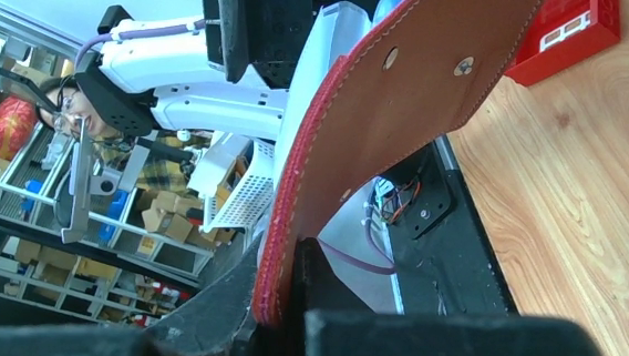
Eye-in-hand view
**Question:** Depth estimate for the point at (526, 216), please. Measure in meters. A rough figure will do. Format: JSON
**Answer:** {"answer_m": 0.42}

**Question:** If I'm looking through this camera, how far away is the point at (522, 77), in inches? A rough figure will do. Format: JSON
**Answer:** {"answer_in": 18}

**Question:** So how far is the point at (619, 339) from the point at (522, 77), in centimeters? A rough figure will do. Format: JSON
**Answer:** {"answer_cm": 26}

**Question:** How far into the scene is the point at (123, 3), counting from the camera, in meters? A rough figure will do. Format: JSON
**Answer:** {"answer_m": 0.76}

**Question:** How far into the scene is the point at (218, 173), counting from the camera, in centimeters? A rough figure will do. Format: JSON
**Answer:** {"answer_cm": 102}

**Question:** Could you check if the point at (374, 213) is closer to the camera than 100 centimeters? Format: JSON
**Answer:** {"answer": true}

